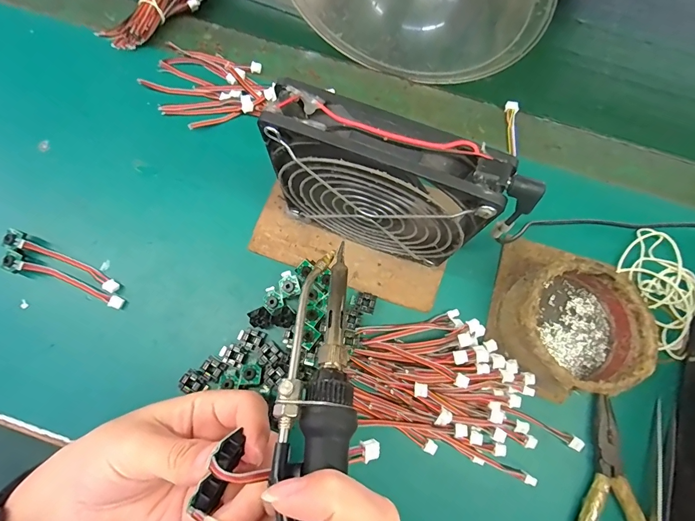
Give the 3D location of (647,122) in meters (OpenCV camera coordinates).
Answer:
(0.262, -0.121, 0.317)

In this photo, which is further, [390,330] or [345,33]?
[345,33]

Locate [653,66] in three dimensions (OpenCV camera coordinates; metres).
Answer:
(0.279, -0.176, 0.330)

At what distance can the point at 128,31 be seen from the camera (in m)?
0.306

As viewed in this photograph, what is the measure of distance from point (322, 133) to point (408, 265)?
13.7 cm

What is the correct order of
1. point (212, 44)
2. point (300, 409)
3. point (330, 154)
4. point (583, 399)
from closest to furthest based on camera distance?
point (300, 409) < point (330, 154) < point (583, 399) < point (212, 44)

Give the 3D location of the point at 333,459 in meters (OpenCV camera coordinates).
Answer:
(-0.005, 0.076, 0.138)

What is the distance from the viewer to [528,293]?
0.231 m

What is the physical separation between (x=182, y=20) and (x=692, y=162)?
0.456m

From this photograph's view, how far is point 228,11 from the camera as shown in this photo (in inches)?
13.68

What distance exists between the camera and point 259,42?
0.324 m

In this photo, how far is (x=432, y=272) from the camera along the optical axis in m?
0.273

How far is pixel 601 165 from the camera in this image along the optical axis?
30.0 cm

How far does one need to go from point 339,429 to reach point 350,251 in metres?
0.150

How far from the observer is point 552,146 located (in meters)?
0.305

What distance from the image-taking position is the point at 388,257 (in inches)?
10.80

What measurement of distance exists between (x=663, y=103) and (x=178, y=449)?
0.452 metres

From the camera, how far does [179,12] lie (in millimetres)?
324

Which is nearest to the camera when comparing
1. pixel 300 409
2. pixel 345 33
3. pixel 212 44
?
pixel 300 409

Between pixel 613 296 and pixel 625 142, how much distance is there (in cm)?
14.2

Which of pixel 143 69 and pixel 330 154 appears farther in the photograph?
pixel 143 69

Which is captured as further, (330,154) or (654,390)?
(654,390)

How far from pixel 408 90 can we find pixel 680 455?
13.01 inches
